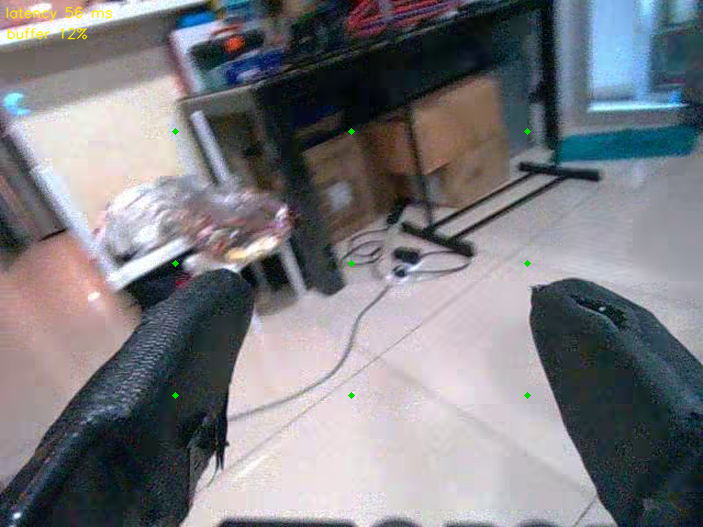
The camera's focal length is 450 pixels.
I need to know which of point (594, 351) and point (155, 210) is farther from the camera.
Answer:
Point (155, 210) is further away.
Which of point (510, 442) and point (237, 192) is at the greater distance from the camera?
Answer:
Probably point (237, 192).
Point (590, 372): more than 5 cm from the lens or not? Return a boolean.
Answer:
True
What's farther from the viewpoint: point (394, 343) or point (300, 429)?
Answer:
The farther one is point (394, 343).
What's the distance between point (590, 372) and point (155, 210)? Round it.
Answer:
Best guess: 153 cm.
